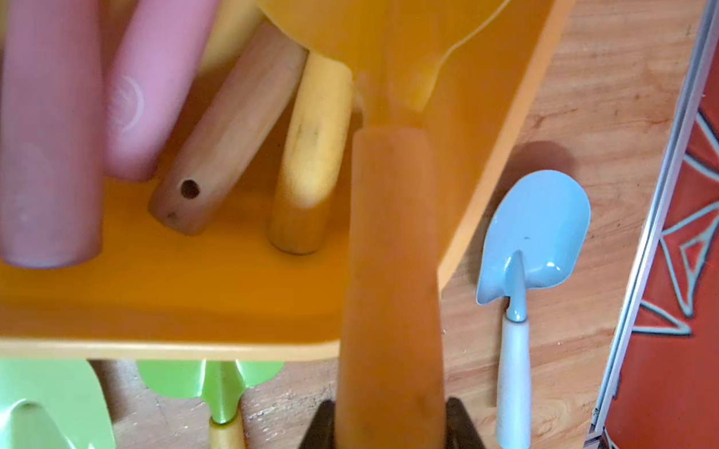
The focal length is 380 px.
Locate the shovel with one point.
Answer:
(392, 253)

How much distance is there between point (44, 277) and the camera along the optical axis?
0.130 metres

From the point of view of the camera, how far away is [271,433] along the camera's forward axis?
258mm

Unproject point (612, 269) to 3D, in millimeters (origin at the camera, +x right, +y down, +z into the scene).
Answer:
(187, 31, 270)

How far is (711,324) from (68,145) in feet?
1.355

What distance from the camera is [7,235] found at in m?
0.122

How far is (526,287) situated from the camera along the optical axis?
0.816ft

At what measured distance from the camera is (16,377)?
0.199m

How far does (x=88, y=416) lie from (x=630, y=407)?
461 millimetres

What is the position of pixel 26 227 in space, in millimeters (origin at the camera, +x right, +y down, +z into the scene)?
(-97, 0, 122)

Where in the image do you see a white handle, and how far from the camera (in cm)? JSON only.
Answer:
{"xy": [514, 388], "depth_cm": 26.5}

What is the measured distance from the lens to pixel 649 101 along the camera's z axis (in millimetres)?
214

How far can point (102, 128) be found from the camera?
0.440 feet

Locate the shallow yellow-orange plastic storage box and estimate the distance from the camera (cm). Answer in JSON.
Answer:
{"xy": [150, 307], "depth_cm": 13.4}

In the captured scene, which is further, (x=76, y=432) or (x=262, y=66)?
(x=76, y=432)

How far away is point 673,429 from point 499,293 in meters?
0.256

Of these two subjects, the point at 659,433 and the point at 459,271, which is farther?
the point at 659,433

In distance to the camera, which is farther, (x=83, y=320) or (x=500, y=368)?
(x=500, y=368)

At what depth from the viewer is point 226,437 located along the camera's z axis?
23.1cm

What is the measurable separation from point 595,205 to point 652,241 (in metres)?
0.112
